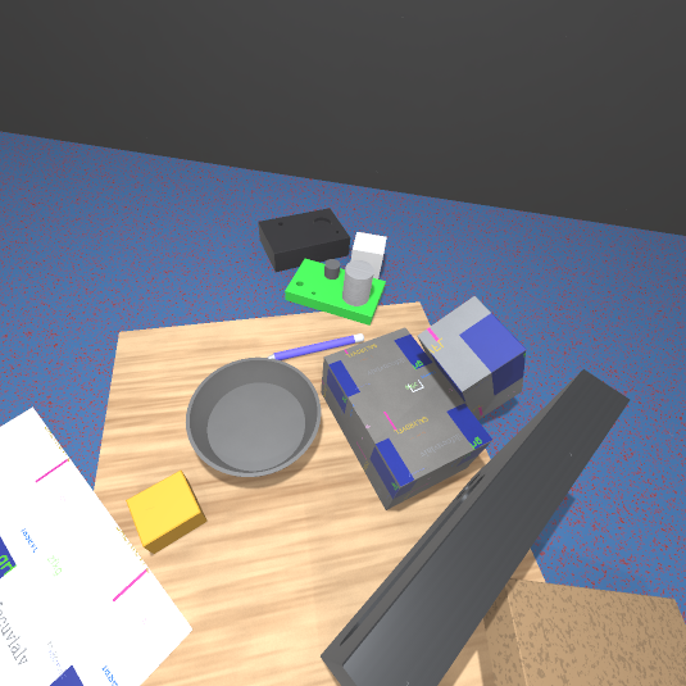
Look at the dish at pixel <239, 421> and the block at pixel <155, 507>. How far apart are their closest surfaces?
1.4 centimeters
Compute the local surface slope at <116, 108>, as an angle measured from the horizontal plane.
90 degrees
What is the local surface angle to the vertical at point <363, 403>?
90 degrees
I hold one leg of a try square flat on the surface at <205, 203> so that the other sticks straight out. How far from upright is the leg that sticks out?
0 degrees
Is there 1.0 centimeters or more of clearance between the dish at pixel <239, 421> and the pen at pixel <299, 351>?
Yep
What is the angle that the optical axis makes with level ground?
51 degrees
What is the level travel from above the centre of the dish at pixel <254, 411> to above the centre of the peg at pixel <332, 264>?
17.6 centimeters
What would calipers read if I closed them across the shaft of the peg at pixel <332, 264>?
1.5 centimeters
